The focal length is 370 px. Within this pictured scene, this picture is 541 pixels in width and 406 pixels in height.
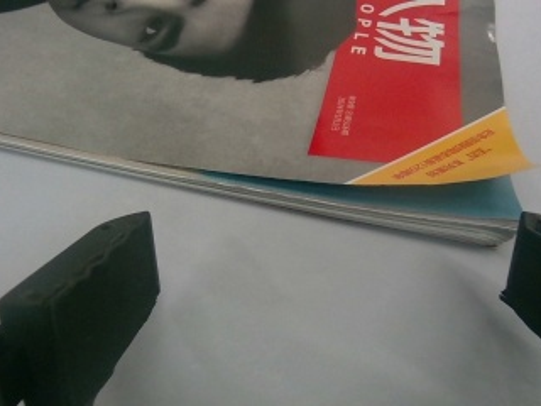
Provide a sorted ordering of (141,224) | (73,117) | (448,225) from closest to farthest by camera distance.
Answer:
(141,224)
(448,225)
(73,117)

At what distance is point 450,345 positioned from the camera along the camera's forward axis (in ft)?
0.32

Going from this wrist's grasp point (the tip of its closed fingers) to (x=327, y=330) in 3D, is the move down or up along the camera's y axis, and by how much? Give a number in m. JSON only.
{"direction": "down", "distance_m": 0.029}

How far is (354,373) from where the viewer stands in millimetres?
95

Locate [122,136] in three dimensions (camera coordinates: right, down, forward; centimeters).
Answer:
(-5.3, -2.4, 13.6)

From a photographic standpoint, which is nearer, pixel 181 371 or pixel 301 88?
pixel 181 371

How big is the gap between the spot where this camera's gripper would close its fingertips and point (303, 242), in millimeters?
9

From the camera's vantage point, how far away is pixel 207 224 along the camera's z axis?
118mm

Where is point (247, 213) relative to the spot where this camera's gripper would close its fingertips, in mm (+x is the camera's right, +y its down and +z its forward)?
(-25, -3, 8)

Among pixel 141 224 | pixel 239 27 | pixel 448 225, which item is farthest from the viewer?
pixel 239 27

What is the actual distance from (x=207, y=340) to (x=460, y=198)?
8.7 centimetres

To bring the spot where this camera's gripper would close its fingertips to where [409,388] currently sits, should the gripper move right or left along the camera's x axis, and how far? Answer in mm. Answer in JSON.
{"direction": "right", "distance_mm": 19}

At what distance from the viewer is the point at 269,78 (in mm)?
148

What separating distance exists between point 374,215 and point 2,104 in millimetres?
144

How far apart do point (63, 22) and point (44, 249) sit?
110mm

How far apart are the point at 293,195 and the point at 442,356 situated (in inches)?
2.48

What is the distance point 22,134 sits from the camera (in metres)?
0.14

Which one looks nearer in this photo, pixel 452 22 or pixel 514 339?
pixel 514 339

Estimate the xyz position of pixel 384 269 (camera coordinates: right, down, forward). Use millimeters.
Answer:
(34, 20, 108)

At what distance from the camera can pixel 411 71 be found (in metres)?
0.14

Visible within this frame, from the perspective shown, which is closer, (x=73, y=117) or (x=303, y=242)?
(x=303, y=242)

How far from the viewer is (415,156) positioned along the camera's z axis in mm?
120

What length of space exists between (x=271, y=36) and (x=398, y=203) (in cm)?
9.5

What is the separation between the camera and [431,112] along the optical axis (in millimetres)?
134

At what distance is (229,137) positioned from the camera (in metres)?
0.13

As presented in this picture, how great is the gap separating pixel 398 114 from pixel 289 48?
5.5cm

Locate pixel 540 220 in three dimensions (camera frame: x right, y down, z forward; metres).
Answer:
(0.056, 0.004, 0.072)
